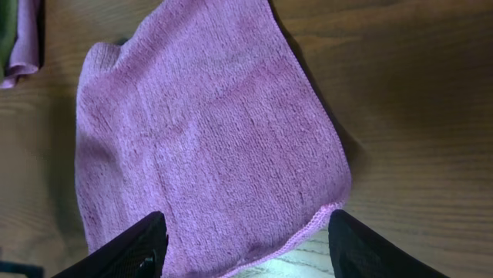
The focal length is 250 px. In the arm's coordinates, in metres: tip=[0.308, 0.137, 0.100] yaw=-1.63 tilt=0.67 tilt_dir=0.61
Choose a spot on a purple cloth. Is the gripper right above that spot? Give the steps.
Purple cloth: at (209, 147)
Where the gripper would land: (306, 195)
Gap right in the image ≈ -0.088 m
Gap up in the image ≈ 0.037 m
Image right, in the arm's axes = (cos(yaw), sin(yaw)) = (cos(-1.63), sin(-1.63)) = (-0.059, -0.998)
Image up, in the arm's axes = (-sin(yaw), cos(yaw)) = (0.998, -0.059)
Move = gap right × image right + gap up × image up = -0.088 × (-0.059, -0.998) + 0.037 × (0.998, -0.059) = (0.042, 0.086) m
New position = tip + move = (0.308, 0.137) + (0.042, 0.086) = (0.350, 0.223) m
Distance to move = √(0.042² + 0.086²) = 0.096 m
Lined up (within 0.02 m)? 0.096 ≥ 0.02, so no
